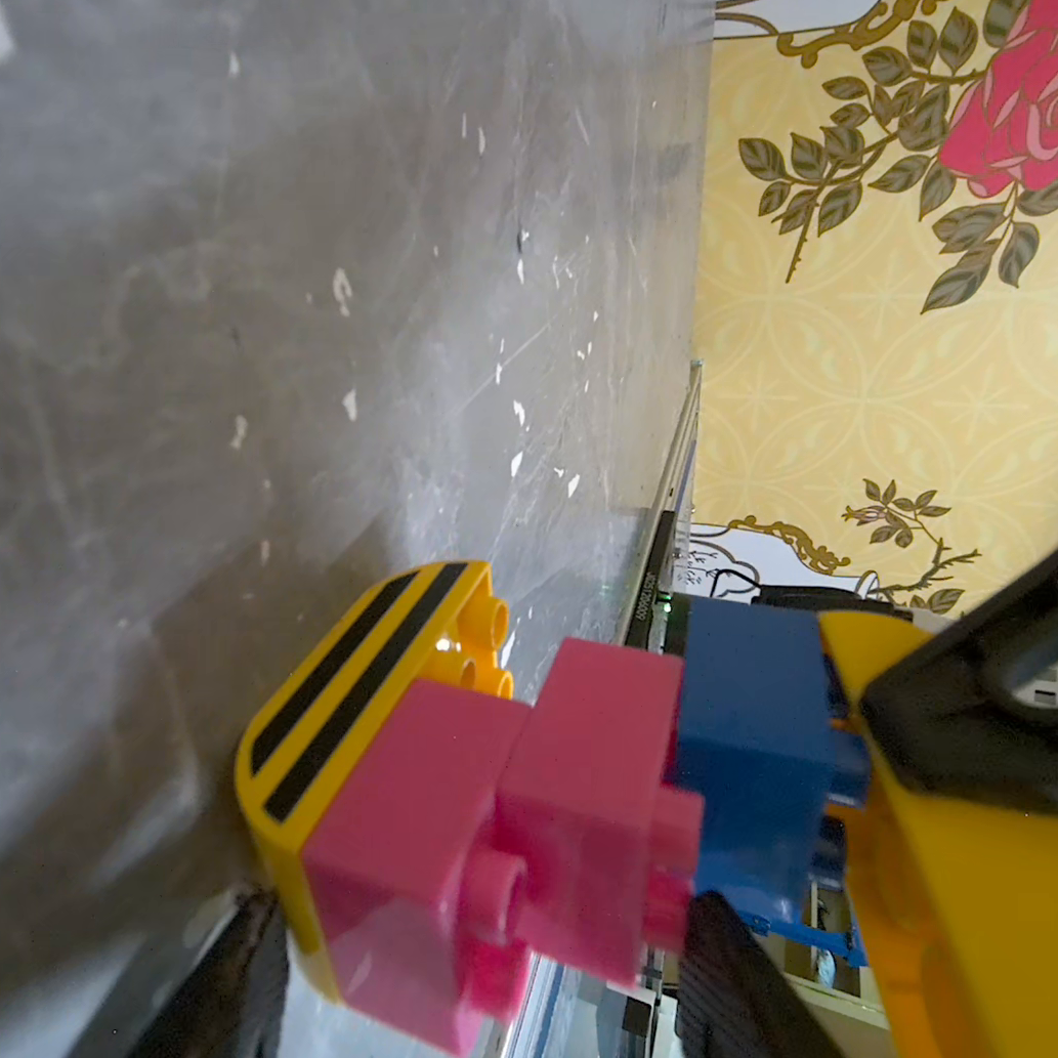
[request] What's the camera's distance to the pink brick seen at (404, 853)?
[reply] 0.080m.
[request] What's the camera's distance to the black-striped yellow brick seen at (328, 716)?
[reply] 0.097m.
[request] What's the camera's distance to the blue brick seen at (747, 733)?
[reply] 0.091m.
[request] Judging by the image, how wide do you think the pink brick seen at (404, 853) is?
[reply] 0.026m.
